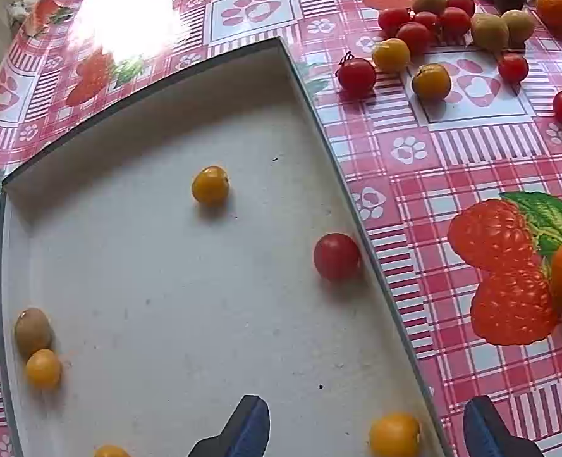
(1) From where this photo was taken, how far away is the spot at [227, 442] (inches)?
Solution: 3.3in
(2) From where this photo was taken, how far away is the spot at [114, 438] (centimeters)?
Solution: 17.5cm
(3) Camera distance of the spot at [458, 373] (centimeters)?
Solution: 15.4cm
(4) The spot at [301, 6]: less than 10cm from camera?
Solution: no
